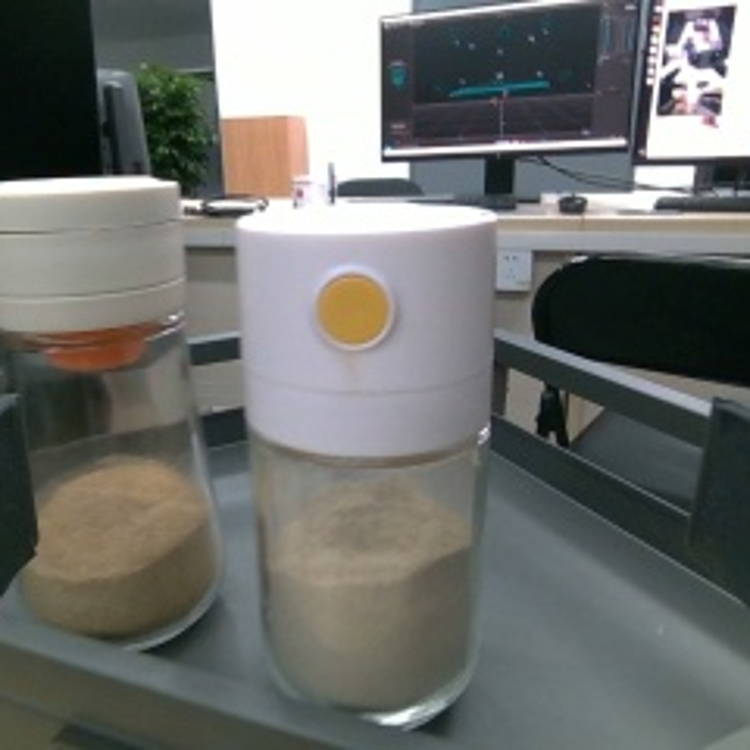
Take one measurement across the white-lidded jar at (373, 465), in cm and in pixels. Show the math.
Physical size ≈ 6.1 cm
Edge pixels: (251, 465), (485, 465)
Size in pixels = 485 - 251 = 234 px
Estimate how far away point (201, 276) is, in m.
1.689
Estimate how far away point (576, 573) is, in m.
0.264
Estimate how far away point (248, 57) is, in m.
3.772
